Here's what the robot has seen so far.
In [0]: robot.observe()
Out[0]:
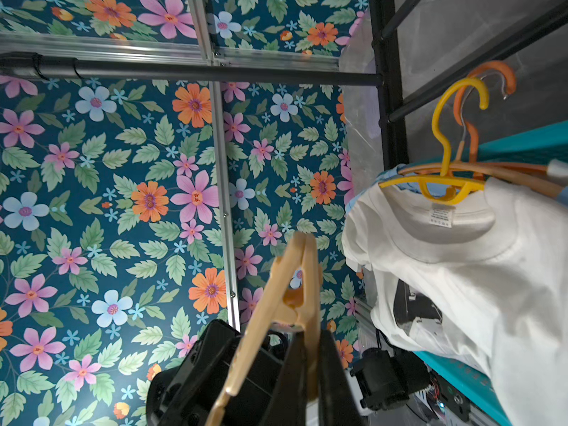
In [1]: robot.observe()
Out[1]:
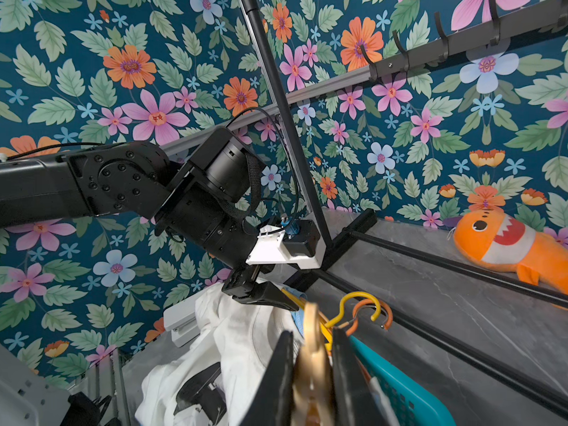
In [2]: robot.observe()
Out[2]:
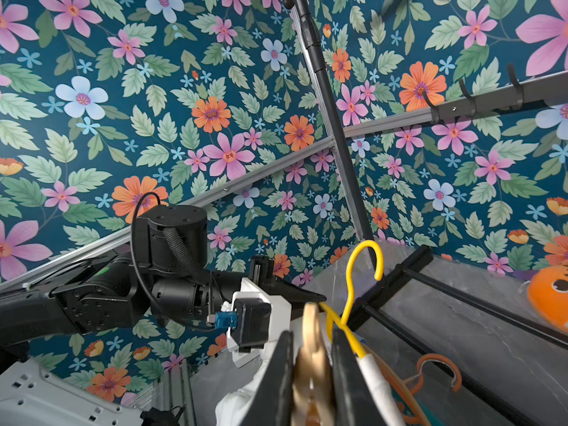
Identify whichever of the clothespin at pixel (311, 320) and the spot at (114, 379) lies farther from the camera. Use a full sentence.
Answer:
Of the clothespin at pixel (311, 320) and the spot at (114, 379), the more distant from the viewpoint is the spot at (114, 379).
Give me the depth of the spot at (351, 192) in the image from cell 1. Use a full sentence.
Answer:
The photo places the spot at (351, 192) in the image from cell 1 at a depth of 781 mm.
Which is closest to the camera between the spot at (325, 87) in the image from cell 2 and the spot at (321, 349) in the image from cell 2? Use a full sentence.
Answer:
Between the spot at (321, 349) in the image from cell 2 and the spot at (325, 87) in the image from cell 2, the nearer to the camera turns out to be the spot at (321, 349) in the image from cell 2.
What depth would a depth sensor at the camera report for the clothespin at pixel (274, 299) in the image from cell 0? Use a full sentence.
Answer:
The clothespin at pixel (274, 299) in the image from cell 0 lies at roughly 89 mm from the camera.
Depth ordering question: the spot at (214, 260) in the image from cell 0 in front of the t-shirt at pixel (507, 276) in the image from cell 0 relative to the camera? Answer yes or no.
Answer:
no
